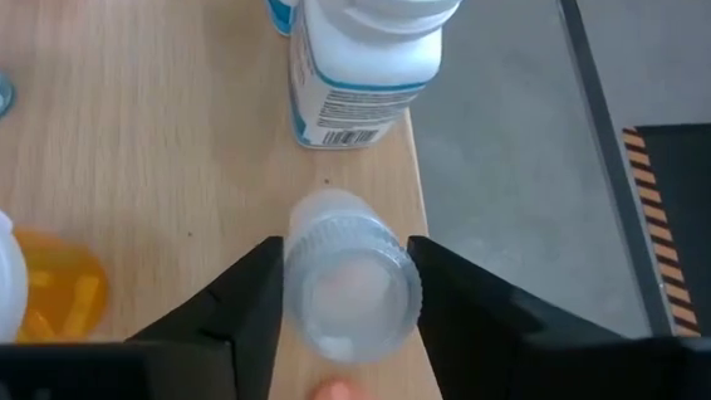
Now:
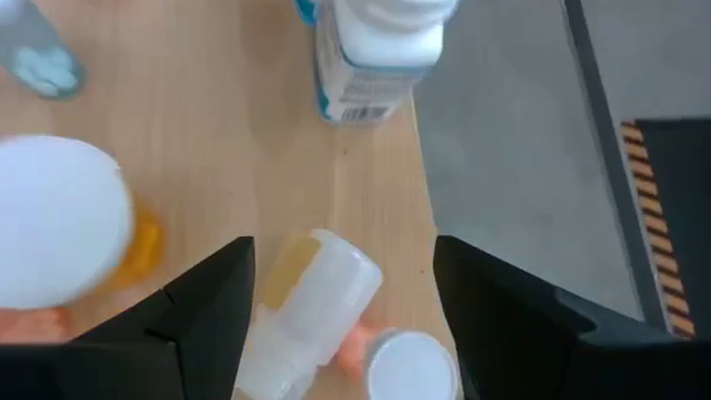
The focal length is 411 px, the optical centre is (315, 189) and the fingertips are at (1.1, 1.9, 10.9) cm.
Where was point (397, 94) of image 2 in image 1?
[388, 116]
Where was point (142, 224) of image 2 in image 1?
[80, 278]
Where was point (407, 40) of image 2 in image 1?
[398, 52]
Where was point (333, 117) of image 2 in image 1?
[312, 141]
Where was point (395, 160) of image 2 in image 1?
[386, 188]
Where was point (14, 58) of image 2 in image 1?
out of view
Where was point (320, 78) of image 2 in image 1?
[295, 96]
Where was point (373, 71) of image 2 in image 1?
[356, 89]
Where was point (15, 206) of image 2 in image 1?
out of view
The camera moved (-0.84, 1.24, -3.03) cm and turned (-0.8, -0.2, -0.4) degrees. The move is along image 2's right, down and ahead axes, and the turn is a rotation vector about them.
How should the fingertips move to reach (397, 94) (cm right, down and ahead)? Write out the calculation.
Match in image 1: (388, 116)
Lens distortion: small
Without the rotation = (388, 116) rotated by (0.8, 0.2, 0.4) degrees = (390, 111)
Shift in y = 111 - 94 = 17 px
Pixels from centre = 111 - 189 = -78 px
Depth = (focal length × move down - pixels from centre × move ahead) / shift = (411 × 1.24 - (-78) × (-3.03)) / 17 = (509.64 - 236.34) / 17 = 273.3 / 17 = 16.1 cm
Right of the camera = (x - centre x) × depth / focal length = (397 - 315) × 16.1 / 411 = 3.2 cm
Down from the camera = (y - centre y) × depth / focal length = (94 - 189) × 16.1 / 411 = -3.7 cm
Offset = (right, down, depth) - fingertips = (3.2, -3.7, 16.1) - (1.1, 1.9, 10.9) = (2.1, -5.6, 5.2) cm
Would closing now pinch that exact spot? no
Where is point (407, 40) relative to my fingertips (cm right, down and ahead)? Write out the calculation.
Match in image 1: (398, 52)
Lens distortion: small
Without the rotation = (398, 52) rotated by (0.8, 0.2, 0.4) degrees = (401, 46)
Shift in x = 401 - 407 = -6 px, too small to triangulate
Estimated depth ≈ 13.5 cm
Right of the camera = (x - centre x) × depth / focal length = (407 - 315) × 13.5 / 411 = 3.0 cm
Down from the camera = (y - centre y) × depth / focal length = (40 - 189) × 13.5 / 411 = -4.9 cm
Offset = (right, down, depth) - fingertips = (3.0, -4.9, 13.5) - (1.1, 1.9, 10.9) = (1.9, -6.8, 2.6) cm
Would closing now pinch that exact spot? no
